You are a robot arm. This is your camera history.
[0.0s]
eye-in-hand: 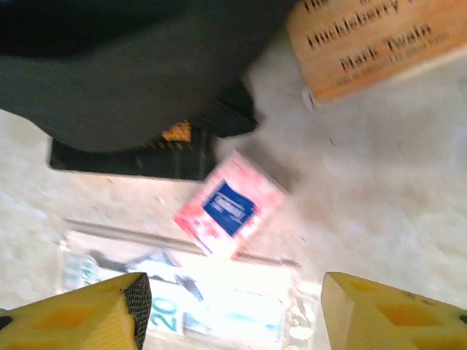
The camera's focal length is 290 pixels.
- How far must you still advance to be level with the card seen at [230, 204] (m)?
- The card seen at [230, 204] is 0.111 metres ahead.
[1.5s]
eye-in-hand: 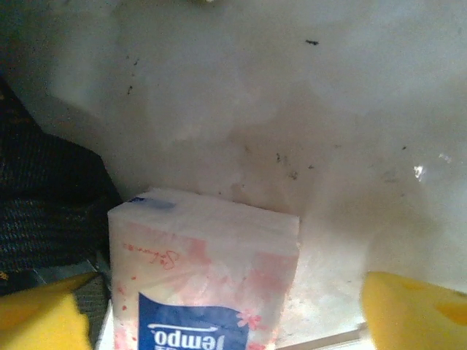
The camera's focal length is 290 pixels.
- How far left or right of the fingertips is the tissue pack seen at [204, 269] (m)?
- Probably 0.008 metres to the left.
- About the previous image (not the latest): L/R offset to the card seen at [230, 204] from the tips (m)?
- It's 0.003 metres to the left.
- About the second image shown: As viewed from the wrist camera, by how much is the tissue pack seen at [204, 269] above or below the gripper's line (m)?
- That's 0.018 metres up, gripper frame.
